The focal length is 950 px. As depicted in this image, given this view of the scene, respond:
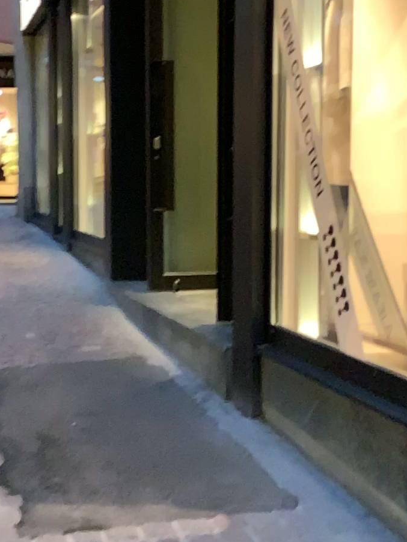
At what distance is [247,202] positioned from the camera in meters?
4.02

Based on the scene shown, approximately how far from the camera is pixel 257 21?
3905mm

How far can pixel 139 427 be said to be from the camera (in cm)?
382

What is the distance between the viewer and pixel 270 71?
3938 mm

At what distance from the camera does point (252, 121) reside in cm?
397

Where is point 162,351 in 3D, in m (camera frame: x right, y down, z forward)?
(-0.20, 0.39, 4.70)

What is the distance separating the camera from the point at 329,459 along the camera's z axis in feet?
11.1

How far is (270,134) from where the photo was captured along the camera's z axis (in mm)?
3998

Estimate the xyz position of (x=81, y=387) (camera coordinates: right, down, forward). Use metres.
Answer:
(-0.54, 0.52, 4.23)

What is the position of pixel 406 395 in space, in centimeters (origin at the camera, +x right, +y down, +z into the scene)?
(60, 37, 293)

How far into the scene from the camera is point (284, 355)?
12.6 feet

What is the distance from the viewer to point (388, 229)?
4.36m
